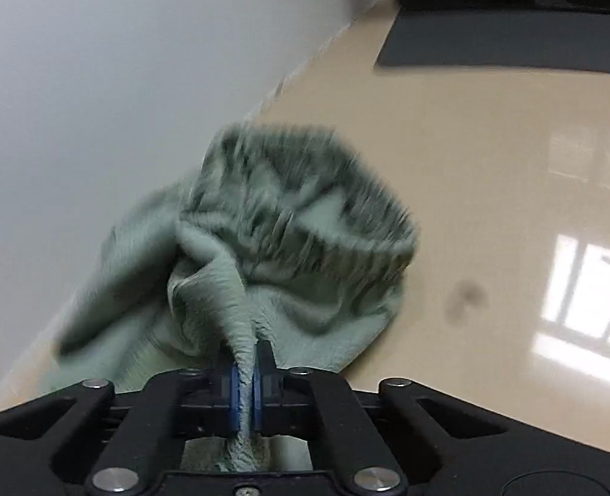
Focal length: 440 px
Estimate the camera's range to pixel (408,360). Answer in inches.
7.4 in.

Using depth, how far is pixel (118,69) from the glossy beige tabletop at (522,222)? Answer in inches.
10.5 in.

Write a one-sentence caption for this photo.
A gripper holds a crumpled green piece of fabric with a gathered edge above a shiny beige surface.

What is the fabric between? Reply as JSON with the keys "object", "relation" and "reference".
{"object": "green fabric", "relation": "between", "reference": "black gripper jaws"}

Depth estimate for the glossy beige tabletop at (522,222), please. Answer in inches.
8.4 in.

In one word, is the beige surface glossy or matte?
Glossy

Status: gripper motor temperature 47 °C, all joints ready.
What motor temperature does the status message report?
47 °C

